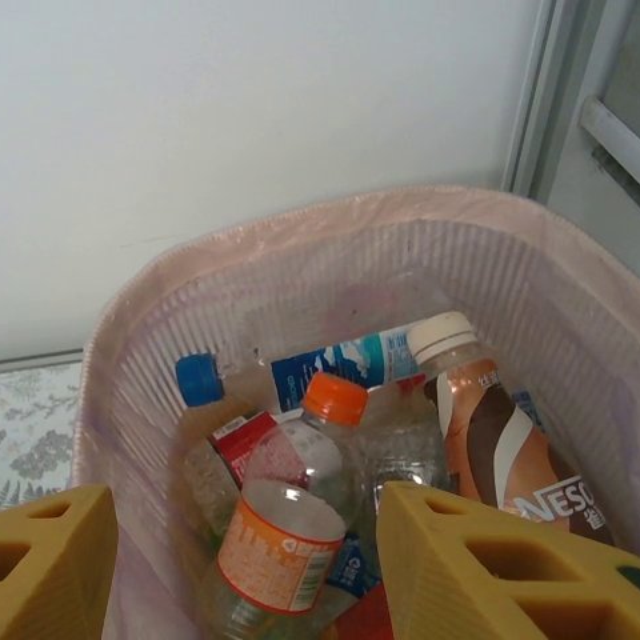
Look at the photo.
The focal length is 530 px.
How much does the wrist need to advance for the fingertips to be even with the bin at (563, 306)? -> 15.7 cm in the pointing direction.
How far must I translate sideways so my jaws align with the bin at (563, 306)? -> It's 15.2 cm to the right.
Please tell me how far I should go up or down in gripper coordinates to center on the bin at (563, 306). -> Move the gripper 3.2 cm down.
